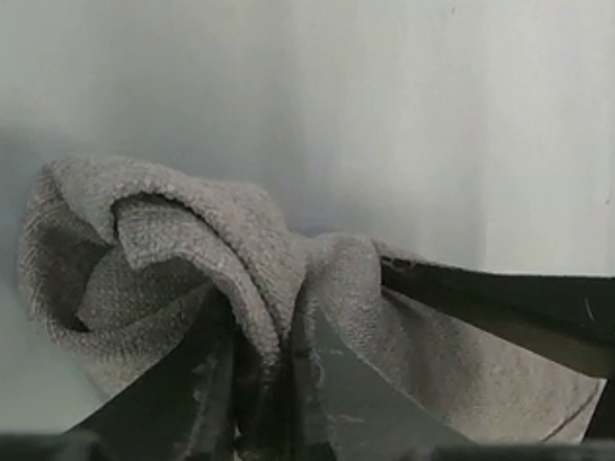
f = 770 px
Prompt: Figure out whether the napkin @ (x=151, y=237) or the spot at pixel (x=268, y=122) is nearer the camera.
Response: the napkin @ (x=151, y=237)

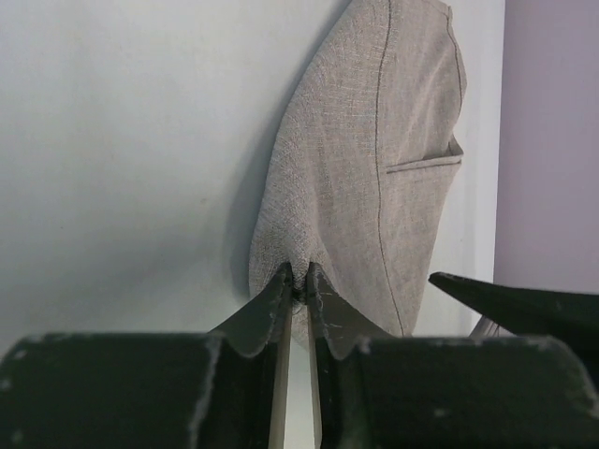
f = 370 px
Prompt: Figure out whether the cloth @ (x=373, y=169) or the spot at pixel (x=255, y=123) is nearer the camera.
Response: the spot at pixel (x=255, y=123)

